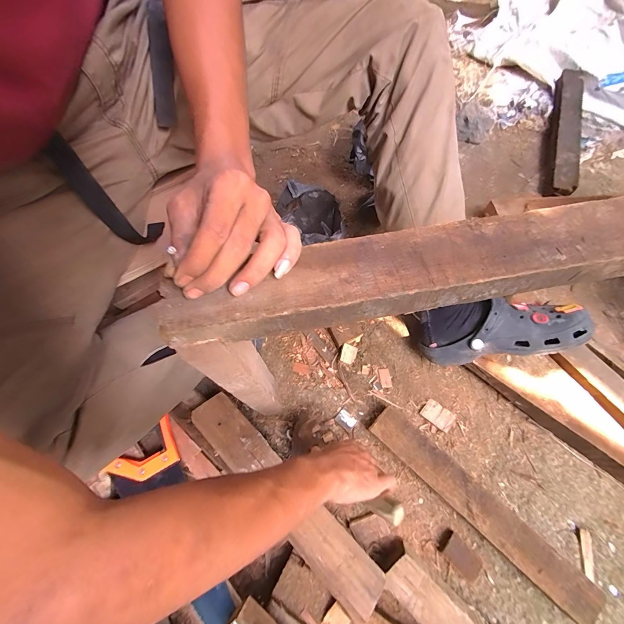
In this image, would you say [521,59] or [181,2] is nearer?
[181,2]

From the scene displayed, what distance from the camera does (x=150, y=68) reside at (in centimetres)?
37.1

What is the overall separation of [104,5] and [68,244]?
253 mm

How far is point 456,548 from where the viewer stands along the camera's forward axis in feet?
1.574

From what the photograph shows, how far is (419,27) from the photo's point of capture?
0.358 m

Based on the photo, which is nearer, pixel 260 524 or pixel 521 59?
pixel 260 524

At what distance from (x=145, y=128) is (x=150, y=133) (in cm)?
1.1

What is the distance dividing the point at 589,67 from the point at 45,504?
4.742ft

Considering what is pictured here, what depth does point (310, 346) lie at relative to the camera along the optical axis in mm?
648

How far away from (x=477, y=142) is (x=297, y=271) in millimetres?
861

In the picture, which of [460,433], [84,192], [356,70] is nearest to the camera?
[84,192]

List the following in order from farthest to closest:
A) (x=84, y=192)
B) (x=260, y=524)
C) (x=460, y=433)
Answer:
(x=460, y=433) > (x=84, y=192) > (x=260, y=524)

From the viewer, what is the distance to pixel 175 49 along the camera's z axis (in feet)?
0.957

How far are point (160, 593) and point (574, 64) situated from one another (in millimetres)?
1443

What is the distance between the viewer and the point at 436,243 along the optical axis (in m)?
0.241

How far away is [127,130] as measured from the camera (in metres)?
0.359

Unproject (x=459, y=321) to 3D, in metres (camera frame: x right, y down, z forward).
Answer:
(0.250, 0.017, 0.513)

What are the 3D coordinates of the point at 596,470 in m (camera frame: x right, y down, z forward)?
(0.493, 0.275, 0.525)

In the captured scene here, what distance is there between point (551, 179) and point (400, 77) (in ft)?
1.996

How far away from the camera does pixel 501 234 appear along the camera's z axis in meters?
0.244

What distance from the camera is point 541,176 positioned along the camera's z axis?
2.542 feet

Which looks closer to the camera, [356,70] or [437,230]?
[437,230]

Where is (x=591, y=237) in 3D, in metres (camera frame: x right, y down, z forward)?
(0.223, -0.059, 0.241)
